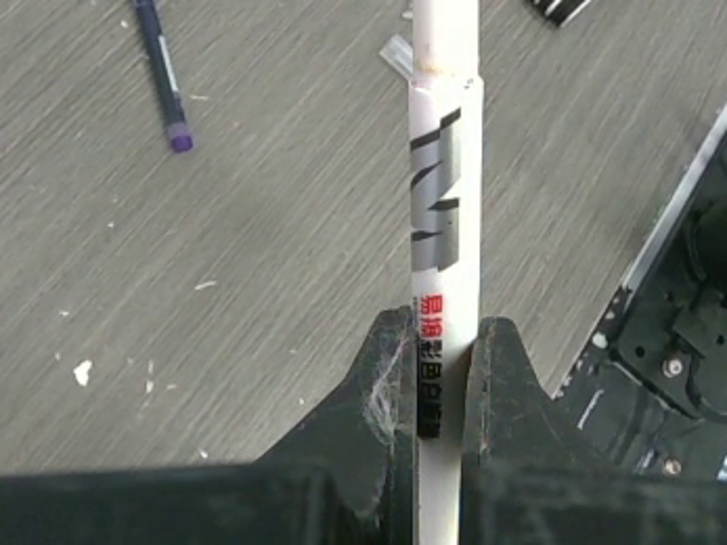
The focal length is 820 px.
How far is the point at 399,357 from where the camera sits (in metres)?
0.12

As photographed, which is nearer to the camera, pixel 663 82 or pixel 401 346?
pixel 401 346

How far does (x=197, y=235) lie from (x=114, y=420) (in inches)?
3.57

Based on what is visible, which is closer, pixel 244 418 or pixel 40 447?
pixel 40 447

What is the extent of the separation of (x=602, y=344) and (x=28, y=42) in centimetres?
32.9

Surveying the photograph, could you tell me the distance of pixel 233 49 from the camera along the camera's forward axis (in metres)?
0.42

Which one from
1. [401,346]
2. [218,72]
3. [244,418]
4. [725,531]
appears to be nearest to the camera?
[725,531]

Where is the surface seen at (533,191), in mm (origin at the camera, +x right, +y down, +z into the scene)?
(96, -46, 456)

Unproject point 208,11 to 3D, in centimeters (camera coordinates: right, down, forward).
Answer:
(-7.9, -13.4, 42.6)

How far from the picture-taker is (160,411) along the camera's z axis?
0.38 meters

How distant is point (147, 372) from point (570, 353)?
0.711 feet

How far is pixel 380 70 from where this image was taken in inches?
17.57

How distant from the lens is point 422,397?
0.13 m

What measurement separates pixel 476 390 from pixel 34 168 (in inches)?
12.84

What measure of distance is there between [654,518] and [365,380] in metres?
0.08

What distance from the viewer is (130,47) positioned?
0.41 meters

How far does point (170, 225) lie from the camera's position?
0.40m

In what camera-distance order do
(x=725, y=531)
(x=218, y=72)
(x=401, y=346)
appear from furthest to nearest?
1. (x=218, y=72)
2. (x=401, y=346)
3. (x=725, y=531)

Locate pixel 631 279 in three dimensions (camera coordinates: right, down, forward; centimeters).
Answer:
(15.5, 0.4, 46.1)

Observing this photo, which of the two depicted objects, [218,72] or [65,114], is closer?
[65,114]

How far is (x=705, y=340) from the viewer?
454mm

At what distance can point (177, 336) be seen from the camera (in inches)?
15.12

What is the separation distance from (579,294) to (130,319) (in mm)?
234
